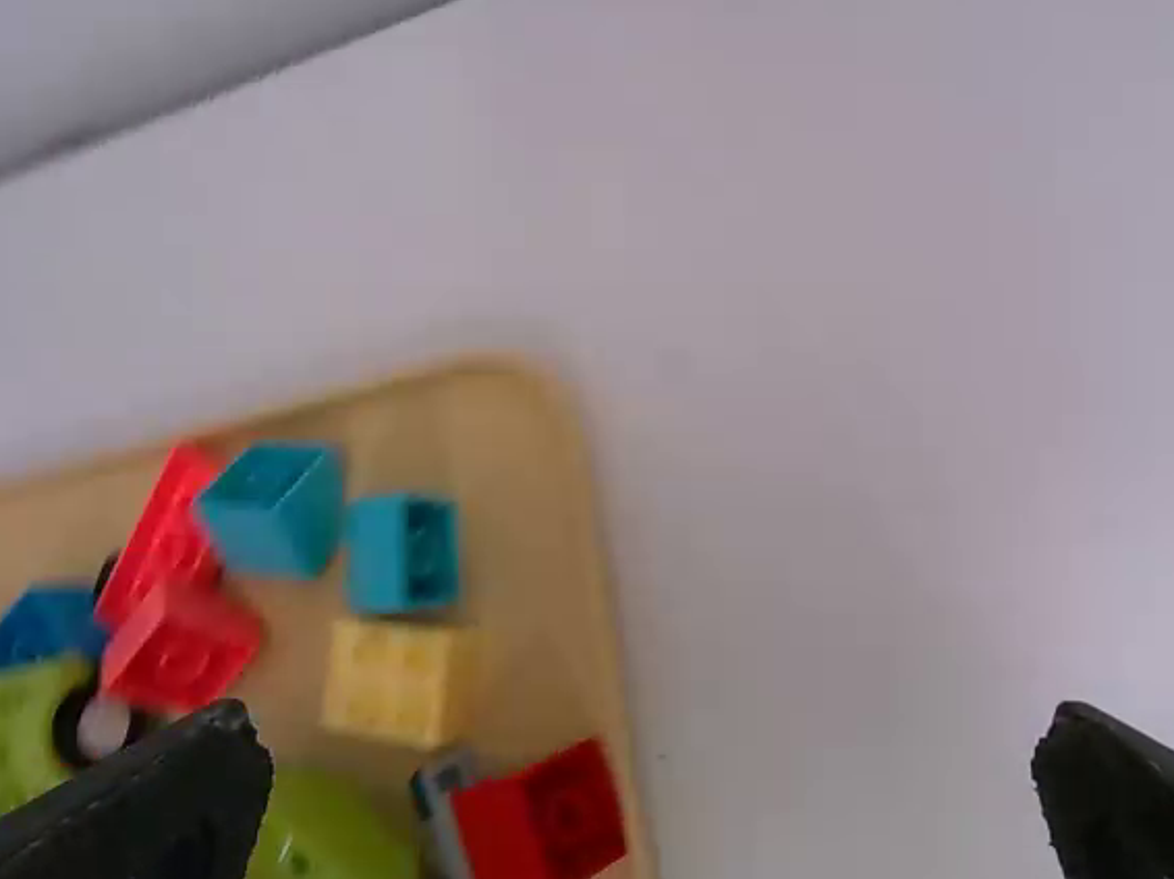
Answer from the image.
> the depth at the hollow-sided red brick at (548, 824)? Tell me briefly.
8.0 inches or so.
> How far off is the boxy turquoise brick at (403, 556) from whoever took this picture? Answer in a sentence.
The depth is 8.7 inches.
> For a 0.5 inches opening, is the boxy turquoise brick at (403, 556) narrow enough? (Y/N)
N
